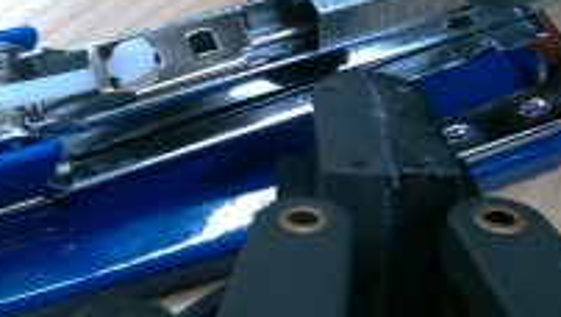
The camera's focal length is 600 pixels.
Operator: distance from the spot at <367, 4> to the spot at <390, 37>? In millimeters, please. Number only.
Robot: 11
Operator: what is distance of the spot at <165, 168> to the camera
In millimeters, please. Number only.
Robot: 102
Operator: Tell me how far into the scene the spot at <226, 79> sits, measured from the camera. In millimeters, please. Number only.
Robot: 99
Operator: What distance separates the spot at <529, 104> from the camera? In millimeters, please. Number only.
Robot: 115
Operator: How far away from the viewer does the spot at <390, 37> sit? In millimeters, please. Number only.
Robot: 108
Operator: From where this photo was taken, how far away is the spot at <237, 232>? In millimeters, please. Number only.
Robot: 105
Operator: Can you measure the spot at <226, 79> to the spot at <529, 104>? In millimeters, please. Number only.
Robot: 60
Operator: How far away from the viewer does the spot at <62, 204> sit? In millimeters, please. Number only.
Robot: 100
